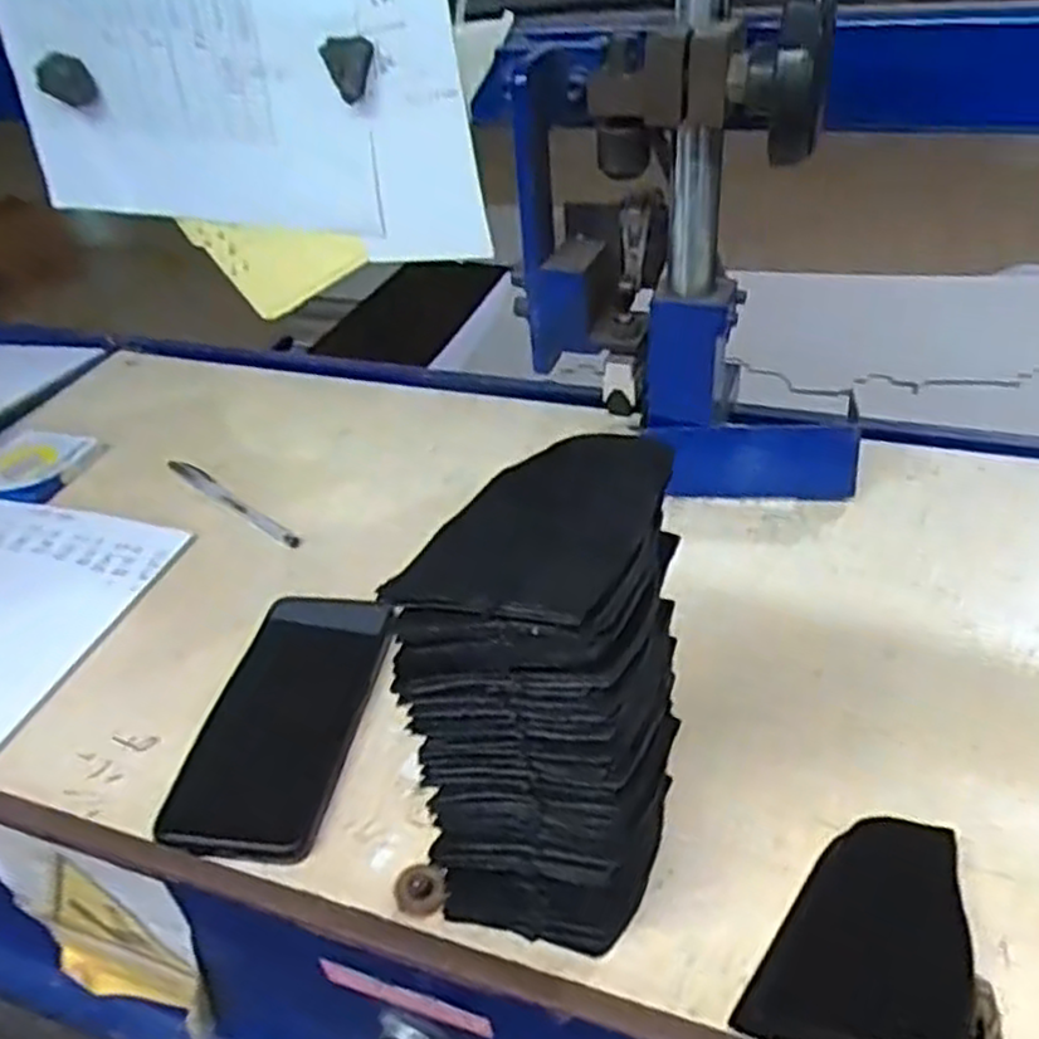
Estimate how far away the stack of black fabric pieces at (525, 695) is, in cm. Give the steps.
Edge pixels: (581, 434), (578, 953)
Actual size across the line of sight ≈ 19.6 cm
Size in pixels = √((581 - 578)² + (953 - 434)²) = 519 px
Focal length ≈ 900 px
Depth = focal length · actual size / size in pixels = 900 · 19.6 / 519 = 34.0 cm
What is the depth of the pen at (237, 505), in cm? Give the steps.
Edge pixels: (169, 460), (299, 546)
Actual size across the line of sight ≈ 10.8 cm
Size in pixels = √((299 - 169)² + (546 - 460)²) = 156 px
Depth = focal length · actual size / size in pixels = 900 · 10.8 / 156 = 62.3 cm
